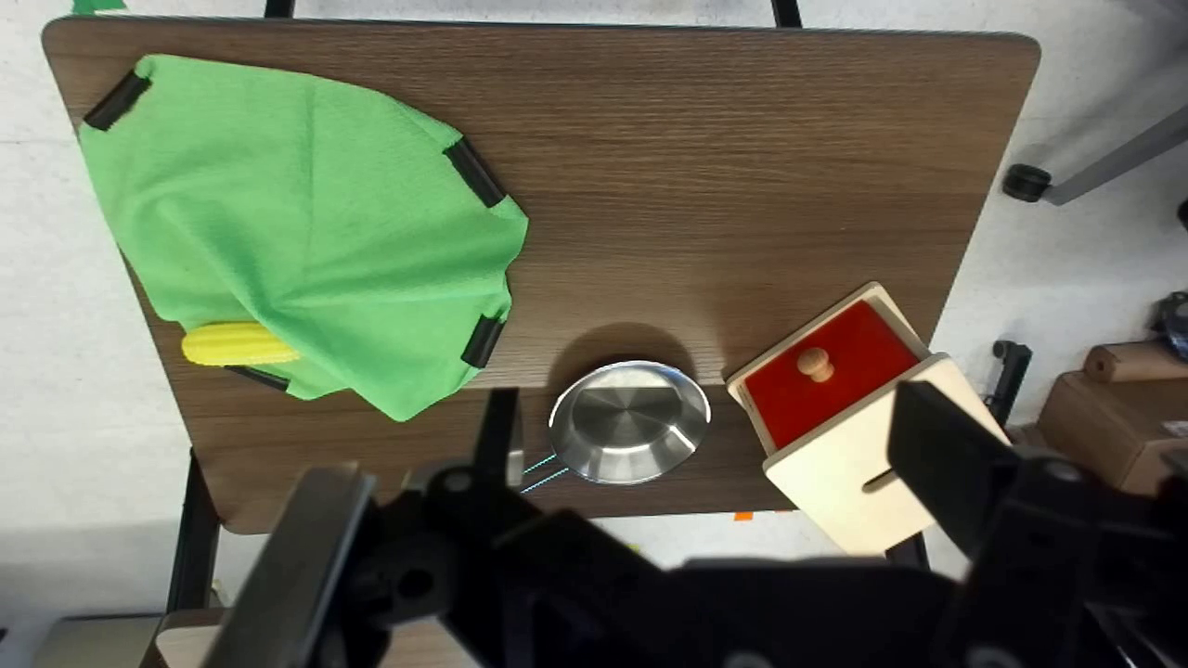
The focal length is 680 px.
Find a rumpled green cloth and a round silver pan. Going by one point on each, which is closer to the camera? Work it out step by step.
Rumpled green cloth: pixel (342, 224), depth ≈ 46.1 cm
Round silver pan: pixel (629, 421), depth ≈ 59.7 cm
Compare the depths: 46.1 < 59.7
Closer: rumpled green cloth
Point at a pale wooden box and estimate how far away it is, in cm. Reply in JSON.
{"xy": [858, 431], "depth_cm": 45.9}
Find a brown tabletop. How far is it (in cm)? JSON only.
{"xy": [743, 176], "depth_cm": 46.9}
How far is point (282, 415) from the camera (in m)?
0.562
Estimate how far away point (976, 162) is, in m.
0.476
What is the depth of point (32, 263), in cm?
113.2
